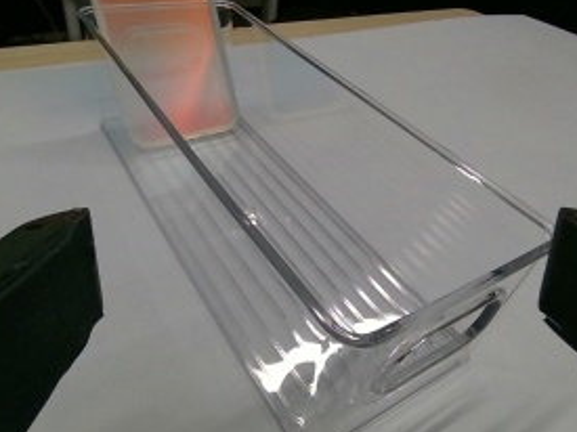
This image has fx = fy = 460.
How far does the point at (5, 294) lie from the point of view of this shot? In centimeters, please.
6.3 centimeters.
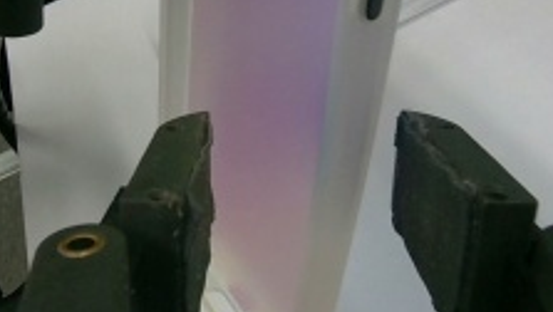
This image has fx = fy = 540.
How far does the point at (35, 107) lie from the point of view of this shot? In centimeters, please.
37.1 centimeters.
